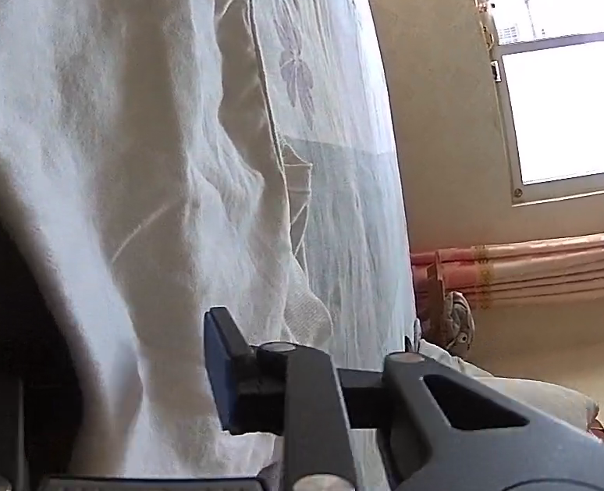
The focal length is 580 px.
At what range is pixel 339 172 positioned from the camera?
53.5cm

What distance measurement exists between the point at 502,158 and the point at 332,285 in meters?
2.208

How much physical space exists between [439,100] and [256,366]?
2539mm

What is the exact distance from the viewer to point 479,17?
2.392 m

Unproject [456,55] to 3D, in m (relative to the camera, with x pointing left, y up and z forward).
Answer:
(-0.722, 0.809, 2.437)

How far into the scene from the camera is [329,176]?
1.632 feet

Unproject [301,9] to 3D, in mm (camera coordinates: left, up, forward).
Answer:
(-7, 220, 519)

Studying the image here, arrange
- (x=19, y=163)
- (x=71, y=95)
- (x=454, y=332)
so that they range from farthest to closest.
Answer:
(x=454, y=332)
(x=71, y=95)
(x=19, y=163)

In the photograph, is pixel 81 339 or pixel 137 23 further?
pixel 137 23

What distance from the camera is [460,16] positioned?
240.6cm

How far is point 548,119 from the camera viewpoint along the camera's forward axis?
2.468 meters

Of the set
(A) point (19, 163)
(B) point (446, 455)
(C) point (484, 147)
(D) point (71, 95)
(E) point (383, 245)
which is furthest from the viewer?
(C) point (484, 147)

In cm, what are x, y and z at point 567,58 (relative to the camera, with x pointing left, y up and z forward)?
(-128.2, 80.3, 240.7)

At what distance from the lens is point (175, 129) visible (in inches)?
6.83

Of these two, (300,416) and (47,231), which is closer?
(300,416)

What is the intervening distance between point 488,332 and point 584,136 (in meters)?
0.979

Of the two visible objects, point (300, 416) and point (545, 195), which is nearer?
point (300, 416)

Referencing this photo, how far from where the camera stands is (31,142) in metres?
0.115

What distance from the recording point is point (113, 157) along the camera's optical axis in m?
0.147

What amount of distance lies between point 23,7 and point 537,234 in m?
2.605

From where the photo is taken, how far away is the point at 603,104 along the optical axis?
2.403 meters
